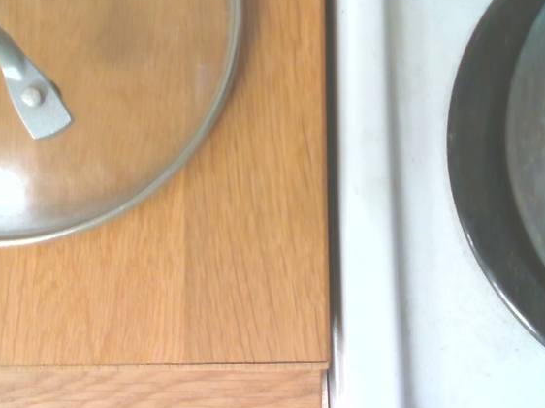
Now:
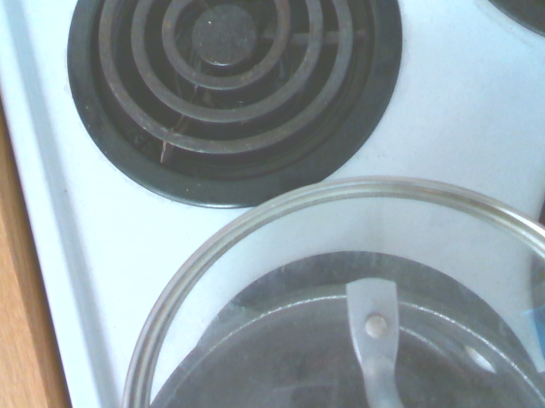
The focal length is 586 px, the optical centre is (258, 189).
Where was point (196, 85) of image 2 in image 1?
out of view
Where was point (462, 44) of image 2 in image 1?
out of view
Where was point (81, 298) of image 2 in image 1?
out of view
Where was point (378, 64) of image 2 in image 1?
out of view
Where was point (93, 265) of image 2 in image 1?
out of view
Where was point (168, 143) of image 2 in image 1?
out of view
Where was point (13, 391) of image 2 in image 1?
out of view
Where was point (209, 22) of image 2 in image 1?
out of view
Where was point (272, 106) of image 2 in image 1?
out of view
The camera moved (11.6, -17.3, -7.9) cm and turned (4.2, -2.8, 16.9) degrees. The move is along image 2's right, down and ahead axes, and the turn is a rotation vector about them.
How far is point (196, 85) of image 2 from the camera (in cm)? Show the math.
Same point in image 1: out of view, so can't triangulate
Depth: about 30.5 cm
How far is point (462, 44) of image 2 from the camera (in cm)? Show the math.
Same point in image 1: out of view, so can't triangulate
Depth: about 31.2 cm
